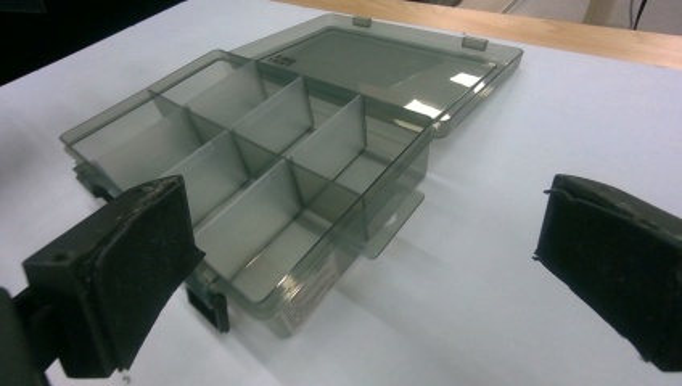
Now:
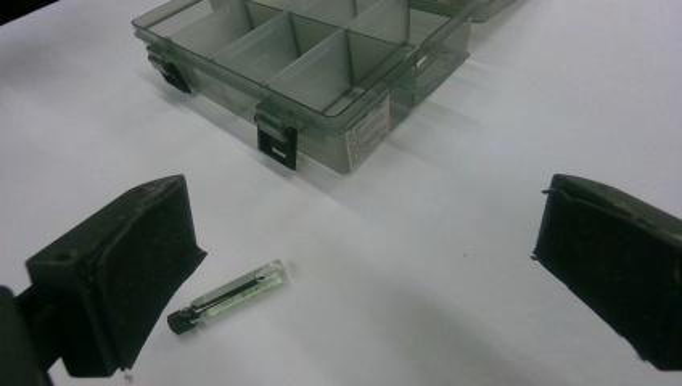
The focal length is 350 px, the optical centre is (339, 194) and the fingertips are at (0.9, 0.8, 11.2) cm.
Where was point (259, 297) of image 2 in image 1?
out of view
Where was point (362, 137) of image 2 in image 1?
[303, 300]
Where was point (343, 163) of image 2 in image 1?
[282, 329]
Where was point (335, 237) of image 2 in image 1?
out of view
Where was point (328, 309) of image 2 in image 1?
out of view
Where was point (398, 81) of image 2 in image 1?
[344, 233]
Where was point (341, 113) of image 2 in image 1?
[268, 297]
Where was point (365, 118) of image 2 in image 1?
[304, 282]
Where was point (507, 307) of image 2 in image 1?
out of view
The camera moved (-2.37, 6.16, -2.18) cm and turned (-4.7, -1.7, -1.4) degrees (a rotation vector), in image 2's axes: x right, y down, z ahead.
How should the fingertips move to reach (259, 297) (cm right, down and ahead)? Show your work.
In image 1: out of view, so can't triangulate
Depth by eye: about 15.1 cm
Right of the camera = (x - centre x) * depth / focal length = (259 - 339) * 15.1 / 350 = -3.5 cm
Down from the camera = (y - centre y) * depth / focal length = (297 - 194) * 15.1 / 350 = 4.4 cm
From the fingertips = (right, down, depth) - fingertips = (-3.5, 4.4, 15.1) - (0.9, 0.8, 11.2) = (-4.4, 3.6, 3.9) cm
Between the fingers? no
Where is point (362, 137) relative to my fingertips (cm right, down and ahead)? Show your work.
In image 1: (303, 300)
Lens distortion: small
With the camera's turn undone = (303, 300) rotated by (4.7, 1.7, 1.4) degrees = (312, 268)
Shift in y = 268 - 137 = 131 px
Pixels from centre = 268 - 194 = 74 px
Depth = (focal length * move down - pixels from centre * move ahead) / shift = (350 * 6.16 - 74 * (-2.18)) / 131 = (2156 - (-161.32)) / 131 = 2317.32 / 131 = 17.7 cm
Right of the camera = (x - centre x) * depth / focal length = (362 - 339) * 17.7 / 350 = 1.2 cm
Down from the camera = (y - centre y) * depth / focal length = (137 - 194) * 17.7 / 350 = -2.9 cm
From the fingertips = (right, down, depth) - fingertips = (1.2, -2.9, 17.7) - (0.9, 0.8, 11.2) = (0.3, -3.7, 6.5) cm
Between the fingers? no
